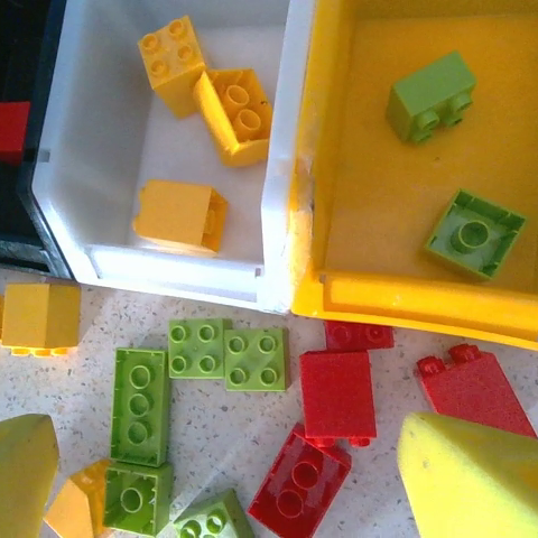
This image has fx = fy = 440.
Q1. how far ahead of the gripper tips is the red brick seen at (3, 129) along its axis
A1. 8.4 inches

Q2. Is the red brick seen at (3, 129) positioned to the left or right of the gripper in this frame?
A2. left

